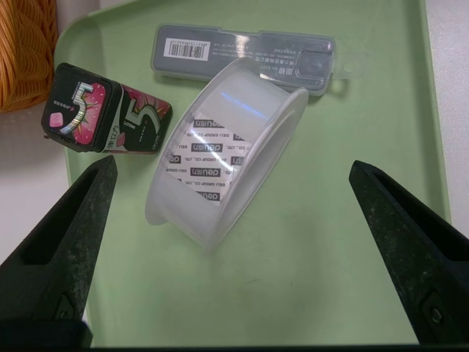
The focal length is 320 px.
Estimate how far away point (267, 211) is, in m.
0.225
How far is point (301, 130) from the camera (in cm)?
21.5
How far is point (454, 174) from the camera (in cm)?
18.9
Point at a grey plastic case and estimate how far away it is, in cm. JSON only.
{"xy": [196, 49], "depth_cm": 22.1}
